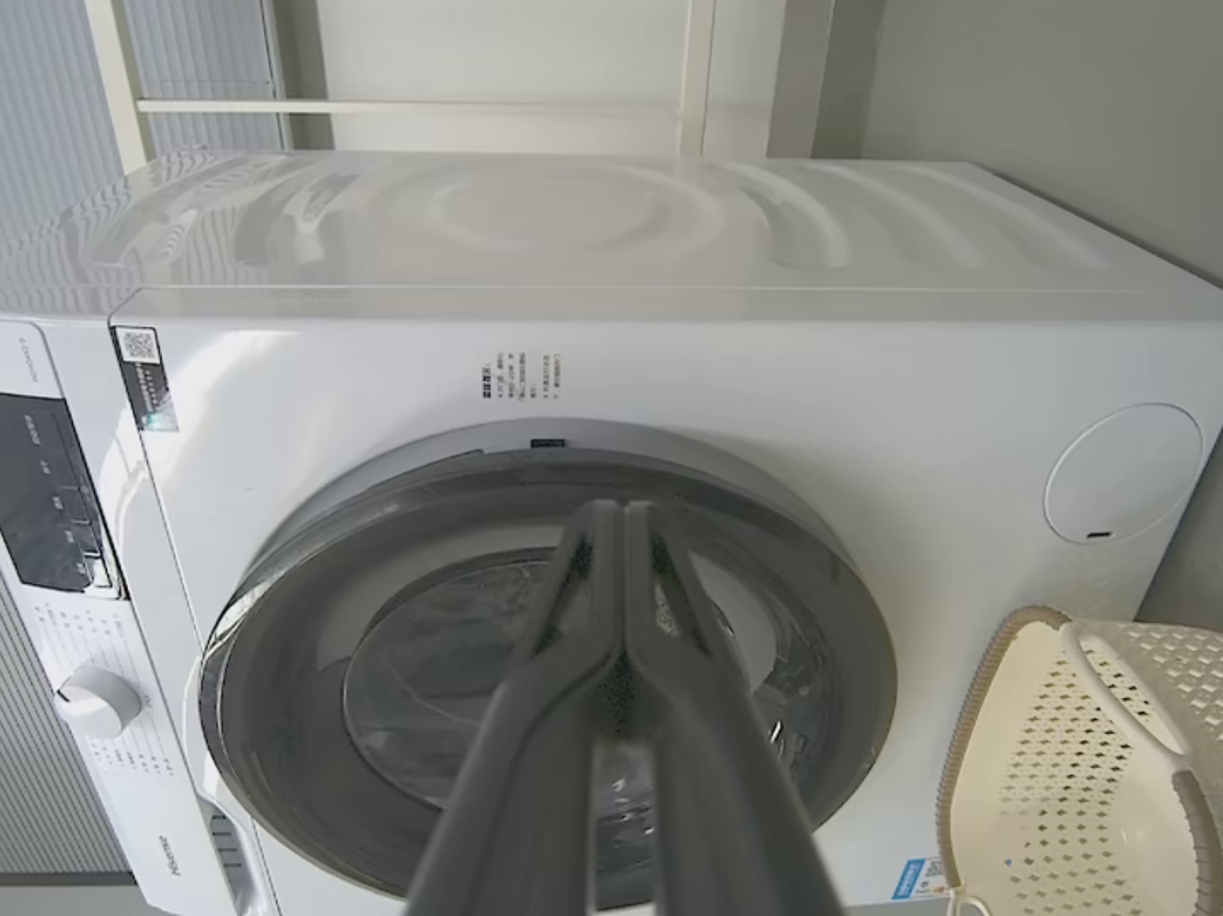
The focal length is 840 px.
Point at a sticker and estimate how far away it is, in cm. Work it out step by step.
Position in the image: (518, 377)
Edges: (479, 376), (562, 376)
Span in pixels = 562 - 479 = 83 px
Physical span ≈ 4.7 cm
Distance from the camera = focal length × physical span / span in pixels = 840 × 4.7 / 83 = 47.6 cm
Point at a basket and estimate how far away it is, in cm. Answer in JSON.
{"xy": [1206, 904], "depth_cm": 36.6}
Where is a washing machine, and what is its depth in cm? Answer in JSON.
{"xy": [314, 363], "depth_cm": 45.7}
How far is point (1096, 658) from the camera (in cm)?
49.8
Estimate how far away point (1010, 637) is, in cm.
56.3
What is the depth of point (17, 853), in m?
1.955
